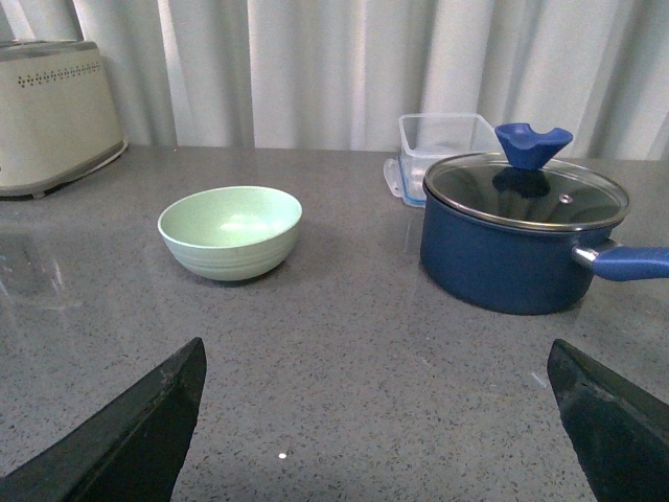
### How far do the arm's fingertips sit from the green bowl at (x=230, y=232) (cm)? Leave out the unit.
37.3

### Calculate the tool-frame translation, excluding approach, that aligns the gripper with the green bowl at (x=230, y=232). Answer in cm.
12.2 left, 13.4 down

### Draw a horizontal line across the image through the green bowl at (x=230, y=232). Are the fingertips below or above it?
below

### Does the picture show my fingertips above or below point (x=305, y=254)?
below

